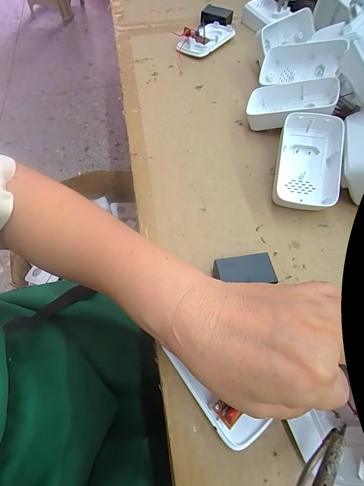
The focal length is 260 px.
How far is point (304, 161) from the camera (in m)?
0.251
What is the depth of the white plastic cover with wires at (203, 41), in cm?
40.5
